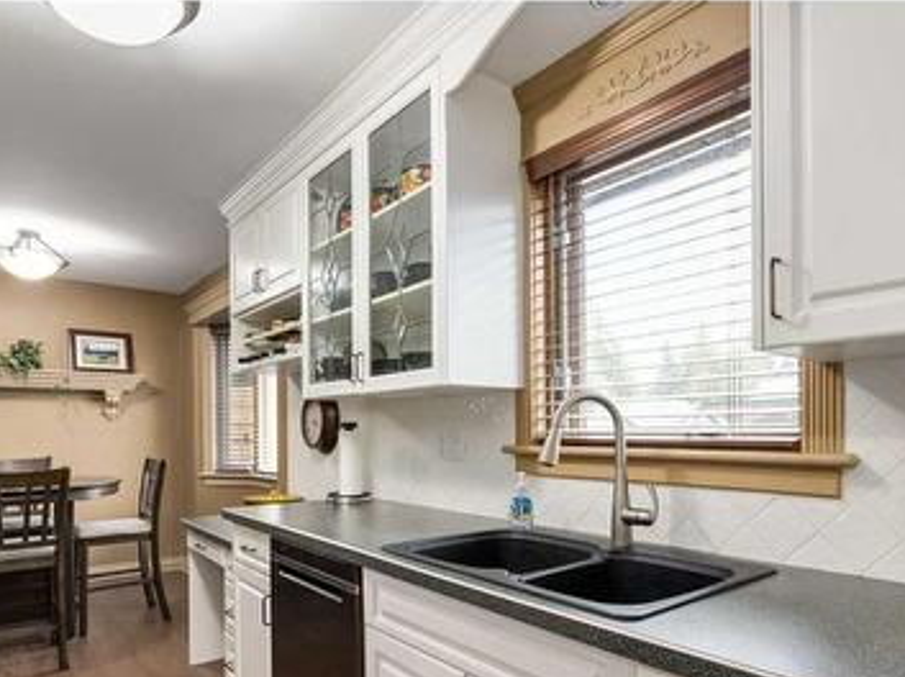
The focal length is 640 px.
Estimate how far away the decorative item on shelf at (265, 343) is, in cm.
299.3
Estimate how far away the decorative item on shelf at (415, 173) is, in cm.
197.9
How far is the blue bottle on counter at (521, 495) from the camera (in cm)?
185.4
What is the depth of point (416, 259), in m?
2.002
